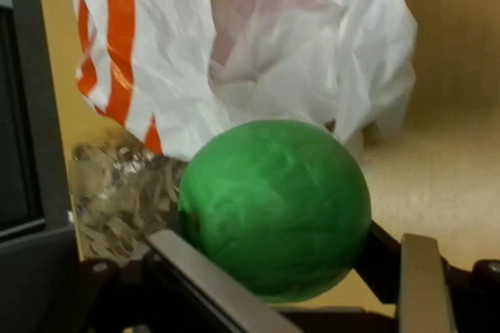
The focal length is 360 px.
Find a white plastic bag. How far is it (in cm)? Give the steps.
Pixel: (197, 66)
Opposite edges: (79, 79), (414, 79)
Apparent size = 414 - 79 = 335 px
Physical size ≈ 27.1 cm
Depth = focal length × physical size / apparent size = 360 × 27.1 / 335 = 29.1 cm
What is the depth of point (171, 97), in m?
0.286
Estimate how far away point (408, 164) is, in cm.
31.9
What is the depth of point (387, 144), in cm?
32.5
